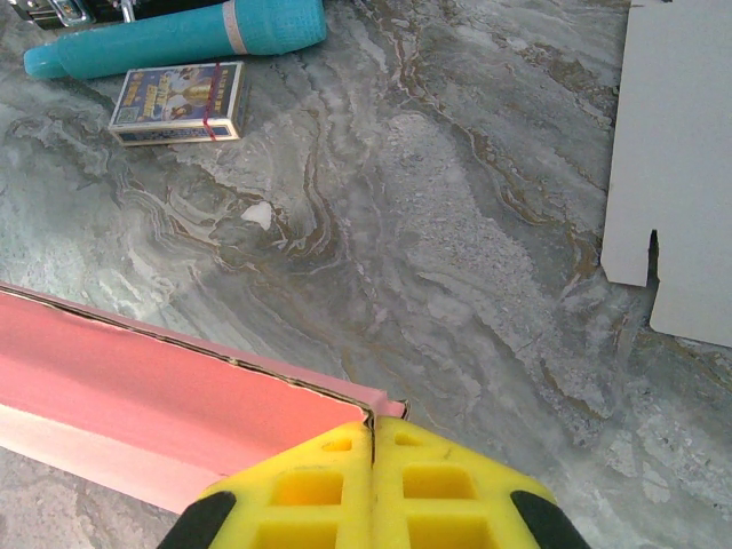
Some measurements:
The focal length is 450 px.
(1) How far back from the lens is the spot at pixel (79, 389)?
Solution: 103 millimetres
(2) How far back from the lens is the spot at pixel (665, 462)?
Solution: 207 millimetres
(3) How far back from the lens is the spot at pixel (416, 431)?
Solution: 84 millimetres
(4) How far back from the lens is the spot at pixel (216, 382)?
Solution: 102 millimetres
